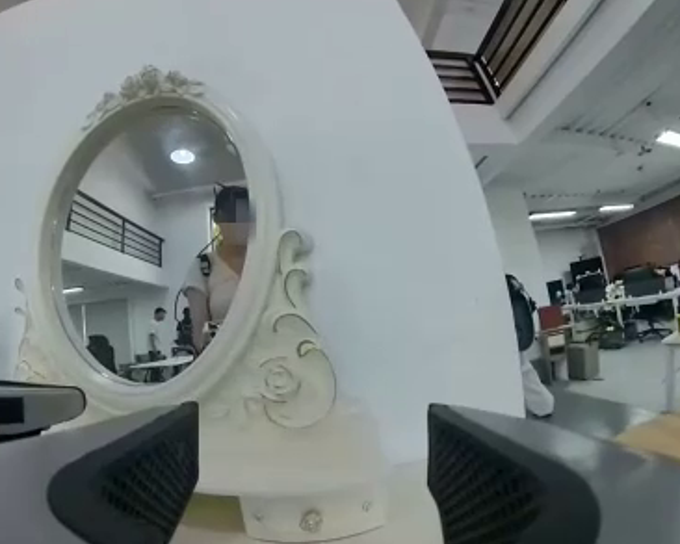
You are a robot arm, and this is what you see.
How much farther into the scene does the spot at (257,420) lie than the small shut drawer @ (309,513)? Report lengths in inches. about 4.8 in
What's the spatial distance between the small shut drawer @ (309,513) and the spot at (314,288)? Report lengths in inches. about 12.1 in
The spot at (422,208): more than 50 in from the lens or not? no
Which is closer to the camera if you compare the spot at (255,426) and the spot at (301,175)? the spot at (255,426)
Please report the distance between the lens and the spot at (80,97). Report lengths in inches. about 17.3 in
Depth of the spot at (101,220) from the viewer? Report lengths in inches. about 18.2 in
